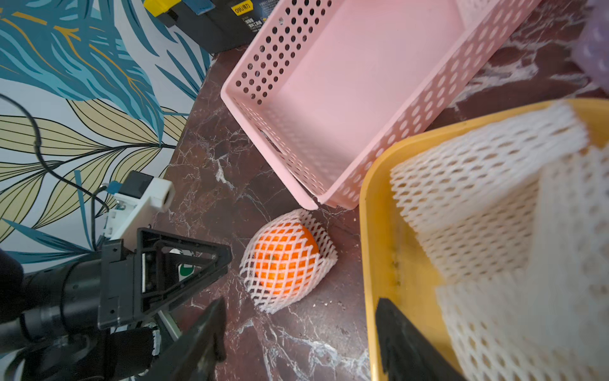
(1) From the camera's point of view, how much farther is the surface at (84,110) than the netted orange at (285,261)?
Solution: Roughly 252 millimetres farther from the camera.
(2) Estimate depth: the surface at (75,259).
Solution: The camera is 513 millimetres from the surface at (75,259).
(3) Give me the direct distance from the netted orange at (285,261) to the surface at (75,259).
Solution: roughly 612 millimetres
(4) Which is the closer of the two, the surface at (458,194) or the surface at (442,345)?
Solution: The surface at (458,194) is closest.
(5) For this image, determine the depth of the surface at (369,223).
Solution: Estimated at 176 millimetres.
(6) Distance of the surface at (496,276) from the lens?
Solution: The camera is 140 millimetres from the surface at (496,276).
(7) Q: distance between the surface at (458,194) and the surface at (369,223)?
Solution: I get 63 millimetres.
